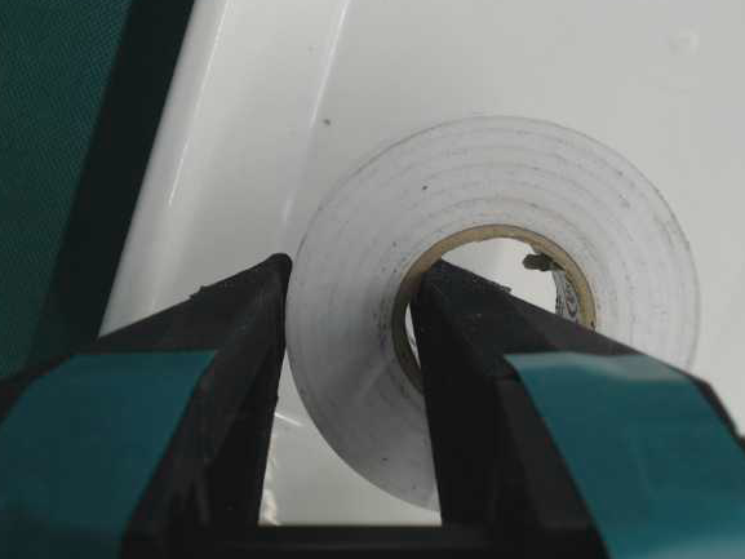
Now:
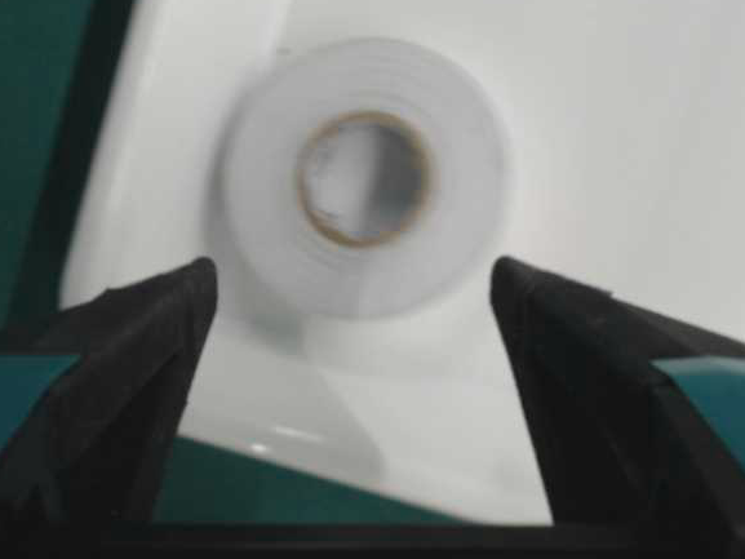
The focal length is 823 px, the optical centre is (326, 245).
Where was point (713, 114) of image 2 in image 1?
out of view
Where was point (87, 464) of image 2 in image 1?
on the gripper
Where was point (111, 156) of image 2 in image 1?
[149, 232]
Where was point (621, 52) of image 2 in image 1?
[716, 135]
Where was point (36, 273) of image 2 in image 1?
[55, 340]
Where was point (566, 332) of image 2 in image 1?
on the gripper
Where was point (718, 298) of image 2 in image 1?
out of view
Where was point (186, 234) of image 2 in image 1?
hidden
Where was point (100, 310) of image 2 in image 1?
on the gripper
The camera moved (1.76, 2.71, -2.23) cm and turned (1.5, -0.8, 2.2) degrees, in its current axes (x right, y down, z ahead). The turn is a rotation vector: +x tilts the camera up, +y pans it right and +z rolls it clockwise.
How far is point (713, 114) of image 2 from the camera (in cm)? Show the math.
Same point in image 1: out of view, so can't triangulate
Depth by eye ≈ 22.0 cm
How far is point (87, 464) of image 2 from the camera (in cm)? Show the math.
Same point in image 1: it moves with the camera, so can't triangulate
Depth by eye ≈ 12.9 cm
